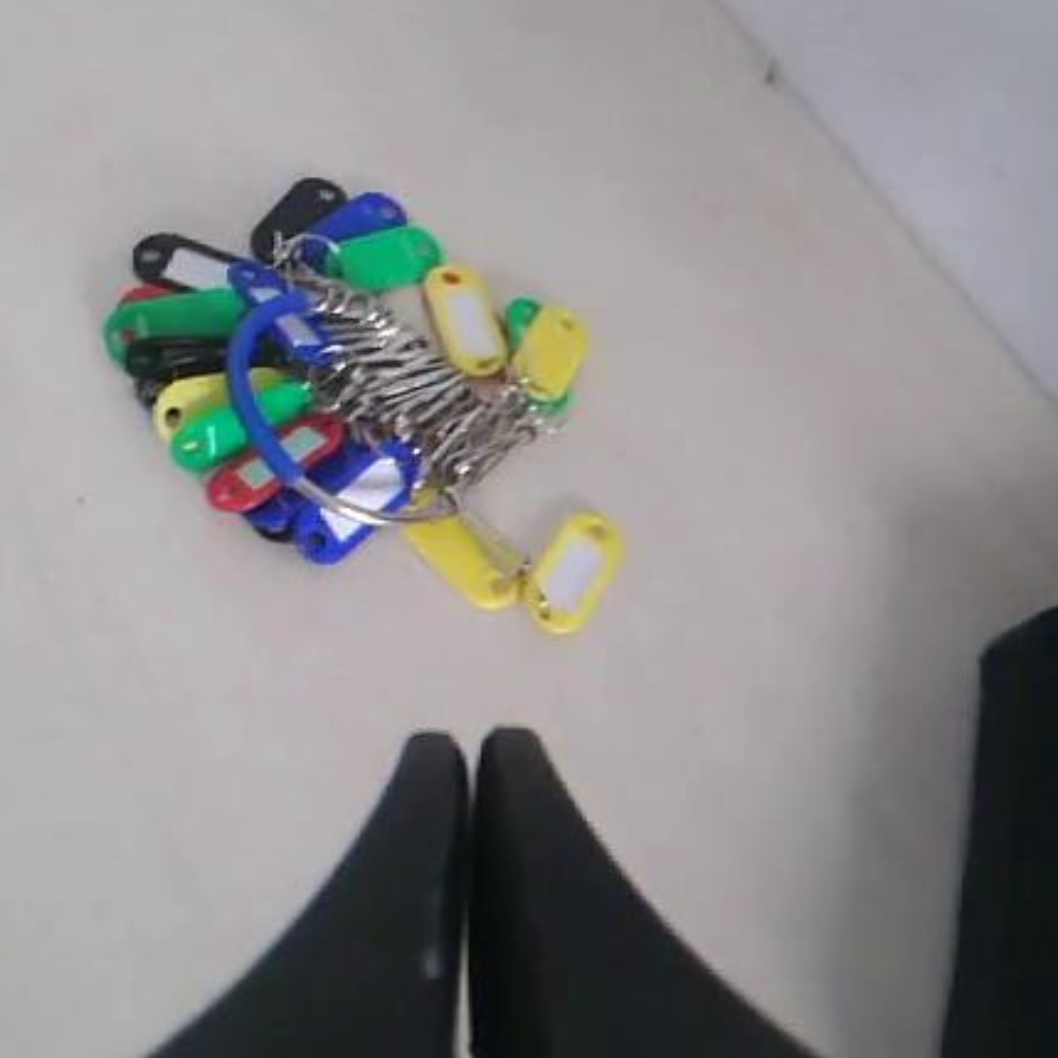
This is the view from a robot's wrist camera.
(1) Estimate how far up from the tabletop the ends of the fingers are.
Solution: The tool tip's height over the tabletop is 21.4cm.
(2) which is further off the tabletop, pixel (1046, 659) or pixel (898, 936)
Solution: The one that's higher is pixel (1046, 659).
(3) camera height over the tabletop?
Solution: The camera is 33.0cm above the tabletop.
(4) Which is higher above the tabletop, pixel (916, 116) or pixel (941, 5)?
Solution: Of pixel (916, 116) and pixel (941, 5), pixel (941, 5) is higher.
